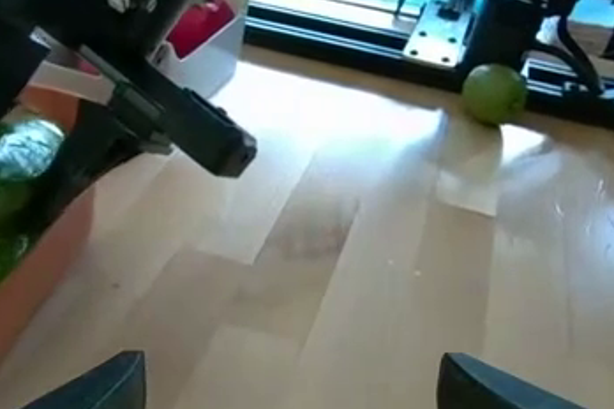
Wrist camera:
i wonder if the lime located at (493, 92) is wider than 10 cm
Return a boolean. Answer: false
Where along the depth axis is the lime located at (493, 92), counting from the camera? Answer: about 48.5 cm
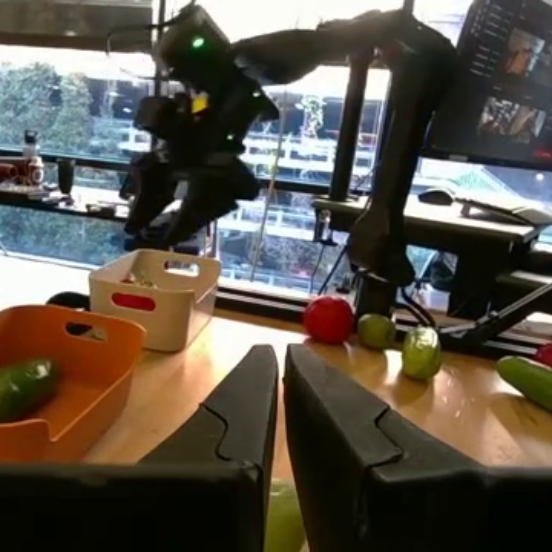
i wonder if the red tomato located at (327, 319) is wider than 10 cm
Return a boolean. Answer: false
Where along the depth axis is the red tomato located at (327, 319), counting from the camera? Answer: about 69.3 cm
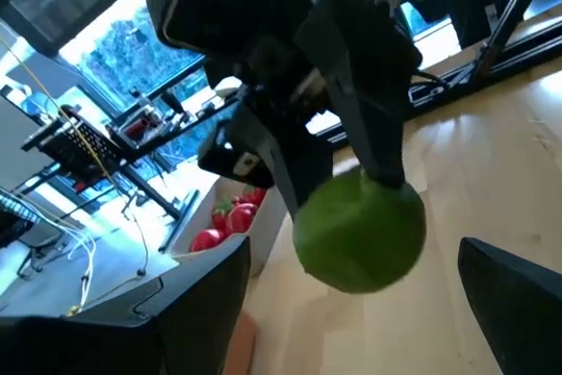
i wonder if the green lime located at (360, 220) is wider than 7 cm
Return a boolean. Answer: false
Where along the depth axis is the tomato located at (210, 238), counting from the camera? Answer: about 51.1 cm
